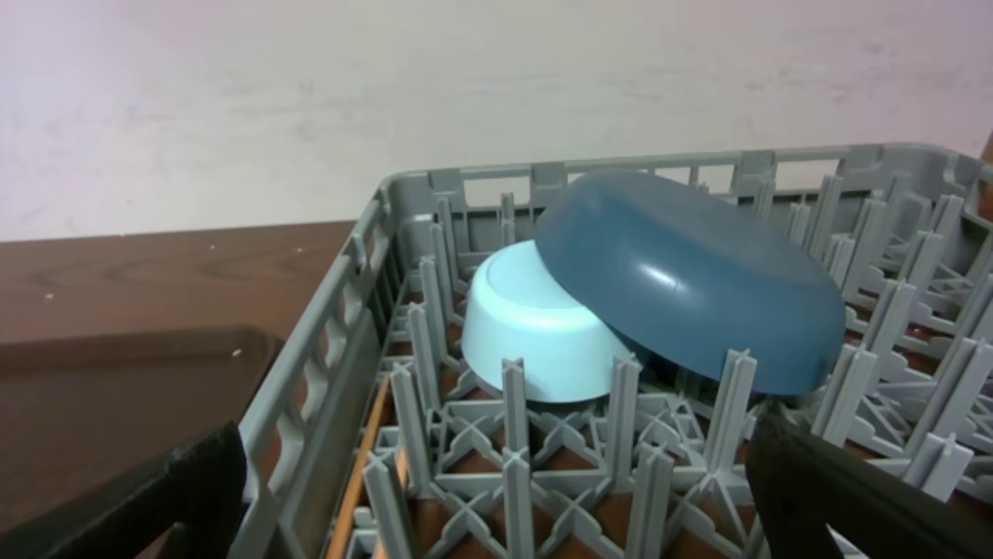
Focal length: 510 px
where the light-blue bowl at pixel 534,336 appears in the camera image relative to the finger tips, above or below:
Above
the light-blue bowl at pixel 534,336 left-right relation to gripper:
Right
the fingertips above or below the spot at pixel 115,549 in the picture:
Above
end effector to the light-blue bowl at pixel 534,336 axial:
15.7 cm
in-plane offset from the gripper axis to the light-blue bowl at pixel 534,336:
Right by 2.1 cm and down by 6.7 cm
